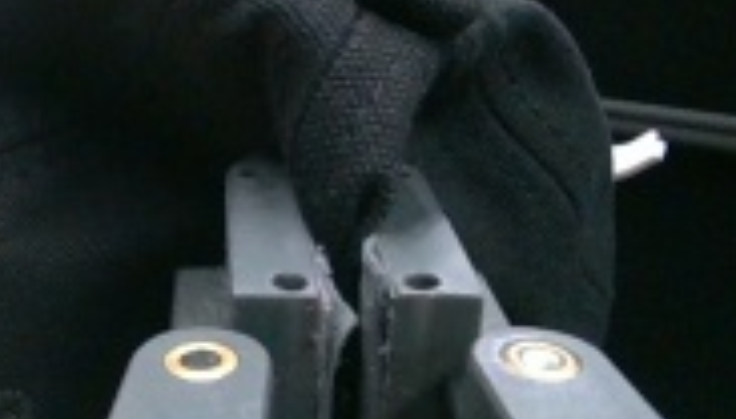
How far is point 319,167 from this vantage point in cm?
10.3

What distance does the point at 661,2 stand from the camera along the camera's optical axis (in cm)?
123.6

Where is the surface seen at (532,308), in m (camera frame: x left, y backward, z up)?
(-0.024, -0.136, -0.014)

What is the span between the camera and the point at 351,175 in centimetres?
10.0

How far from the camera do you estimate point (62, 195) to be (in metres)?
0.127

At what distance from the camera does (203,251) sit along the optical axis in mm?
133

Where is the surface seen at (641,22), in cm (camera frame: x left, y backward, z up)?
(-36.4, -124.8, 25.5)

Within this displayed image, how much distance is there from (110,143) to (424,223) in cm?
6.1

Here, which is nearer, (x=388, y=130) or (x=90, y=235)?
(x=388, y=130)

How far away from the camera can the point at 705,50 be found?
1.224m

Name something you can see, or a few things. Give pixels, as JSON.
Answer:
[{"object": "black cap", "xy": [178, 130]}]

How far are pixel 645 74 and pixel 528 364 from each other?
1248 mm

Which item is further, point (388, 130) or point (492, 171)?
point (492, 171)

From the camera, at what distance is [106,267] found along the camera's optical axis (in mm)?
126

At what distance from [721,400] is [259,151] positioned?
1.256m

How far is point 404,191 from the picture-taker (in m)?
0.103

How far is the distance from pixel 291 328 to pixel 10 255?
0.056 m
